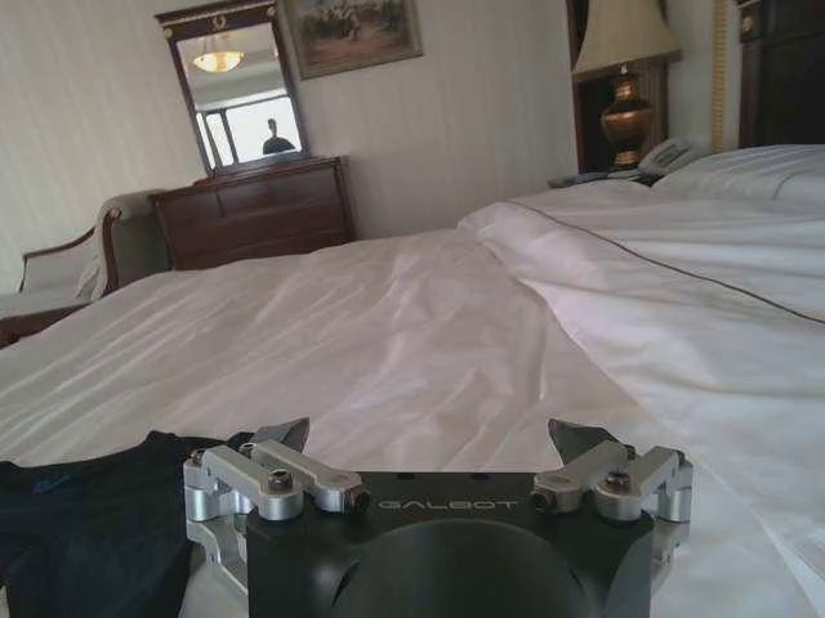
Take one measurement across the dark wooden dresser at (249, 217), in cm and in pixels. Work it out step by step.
Physical span ≈ 112.5 cm
Endpoints: (165, 234), (346, 198)
Apparent span = √((346 - 165)² + (234 - 198)²) = 185 px
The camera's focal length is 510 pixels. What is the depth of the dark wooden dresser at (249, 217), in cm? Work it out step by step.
Depth = focal length · physical span / apparent span = 510 · 112.5 / 185 = 310.1 cm
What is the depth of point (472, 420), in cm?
52.0
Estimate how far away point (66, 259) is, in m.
3.419
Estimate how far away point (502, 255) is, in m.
1.099
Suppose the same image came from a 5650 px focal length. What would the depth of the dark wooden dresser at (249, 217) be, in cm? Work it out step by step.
Depth = focal length · physical span / apparent span = 5650 · 112.5 / 185 = 3435.8 cm
